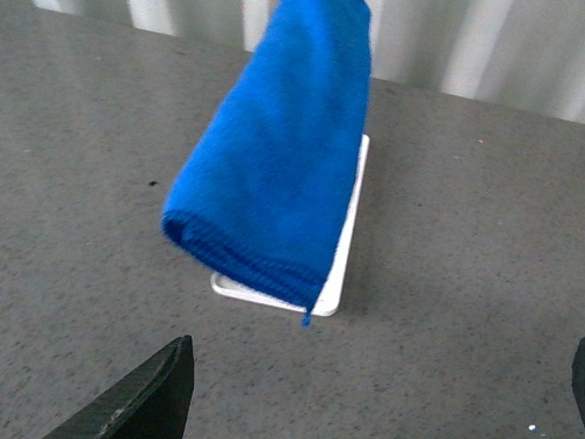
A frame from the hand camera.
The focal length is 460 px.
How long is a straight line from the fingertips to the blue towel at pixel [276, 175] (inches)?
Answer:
7.7
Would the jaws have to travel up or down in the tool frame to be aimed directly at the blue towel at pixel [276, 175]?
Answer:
down
